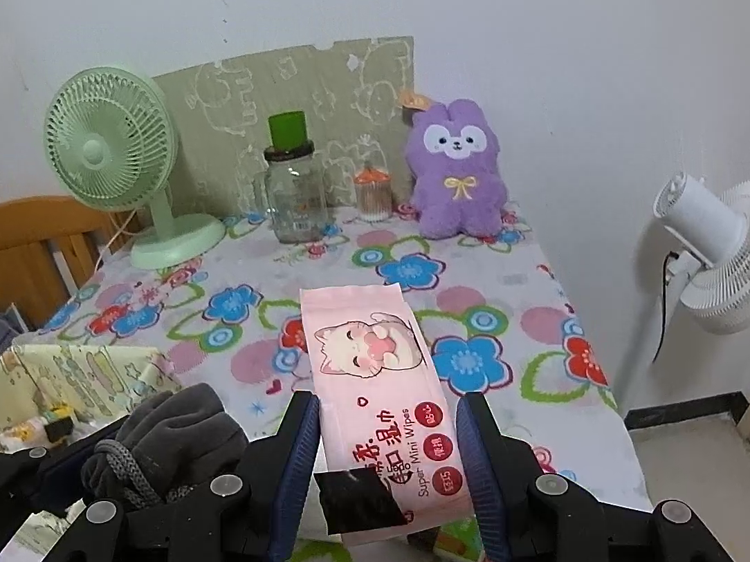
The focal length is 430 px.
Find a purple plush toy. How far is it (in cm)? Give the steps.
Position in the image: (450, 145)
Edge pixels: (414, 175), (497, 165)
Size in the image = √((497 - 414)² + (175 - 165)²) = 84 px
Actual size ≈ 12.0 cm
Distance = focal length × actual size / size in the image = 430 × 12.0 / 84 = 61.4 cm
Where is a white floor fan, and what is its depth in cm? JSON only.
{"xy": [742, 238], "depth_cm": 49.9}
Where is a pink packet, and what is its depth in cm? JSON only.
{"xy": [385, 413], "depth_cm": 12.0}
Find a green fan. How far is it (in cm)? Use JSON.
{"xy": [112, 145], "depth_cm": 44.1}
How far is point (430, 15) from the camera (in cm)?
54.8
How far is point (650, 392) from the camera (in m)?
0.985
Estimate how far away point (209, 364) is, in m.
0.401
